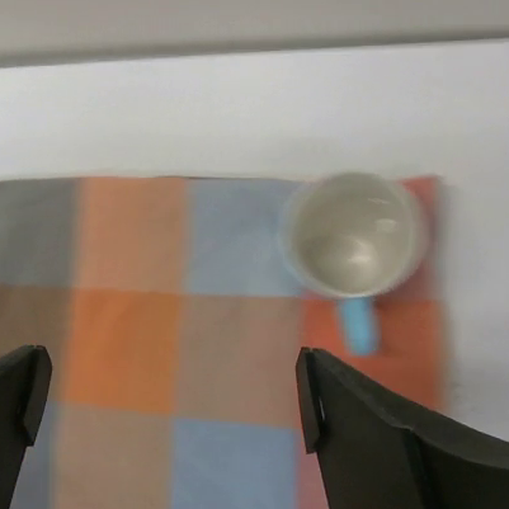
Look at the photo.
Query: Looking at the picture, would you say the fabric at 169,489 is left or right of the cup at 354,229?
Result: left
Query: can you tell me if the fabric at 169,489 is down or up from the cup at 354,229 in the picture?
Result: down
Query: If the gripper moves 10 centimeters straight forward, do its fingertips overshoot the position level with the fabric at 169,489? Answer yes or no.
Result: yes
